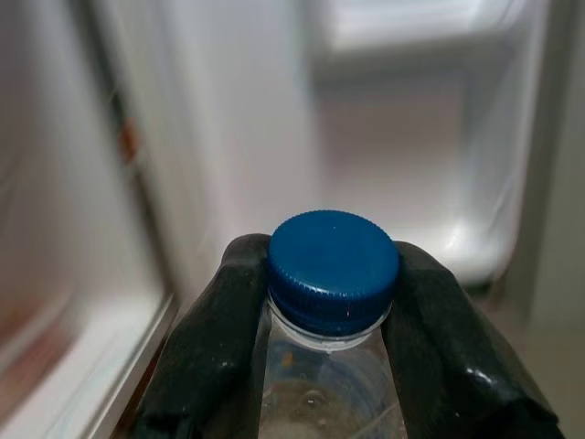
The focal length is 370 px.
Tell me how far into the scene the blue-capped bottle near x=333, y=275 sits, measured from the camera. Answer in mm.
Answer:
The camera is 72 mm from the blue-capped bottle near x=333, y=275.
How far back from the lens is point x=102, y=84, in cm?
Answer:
Looks like 34.2 cm.
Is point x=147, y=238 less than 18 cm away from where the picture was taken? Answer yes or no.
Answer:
no
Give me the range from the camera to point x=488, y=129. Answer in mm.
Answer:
Around 354 mm.
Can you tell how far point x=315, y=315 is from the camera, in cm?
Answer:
About 7.6 cm.
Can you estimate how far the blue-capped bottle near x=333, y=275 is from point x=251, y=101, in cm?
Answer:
About 31.0 cm, straight-line.
